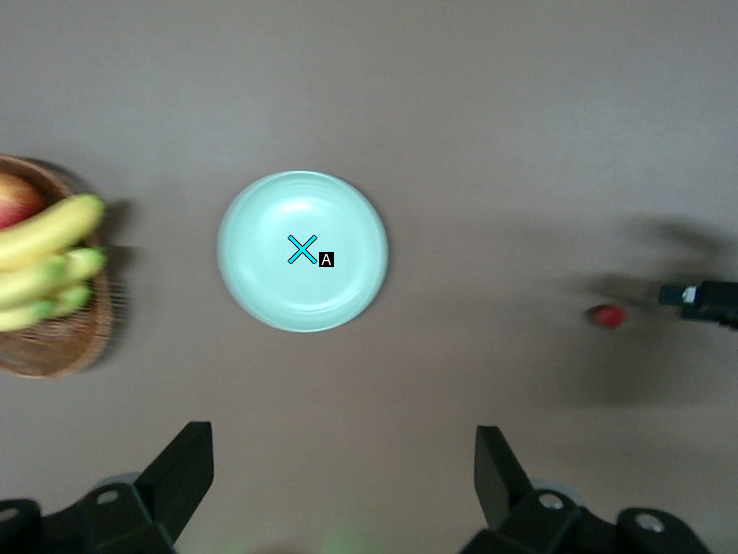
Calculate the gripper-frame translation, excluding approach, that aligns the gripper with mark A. Left by 7.8 centimeters / up by 6.7 centimeters
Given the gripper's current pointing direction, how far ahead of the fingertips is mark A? ~40.2 centimeters
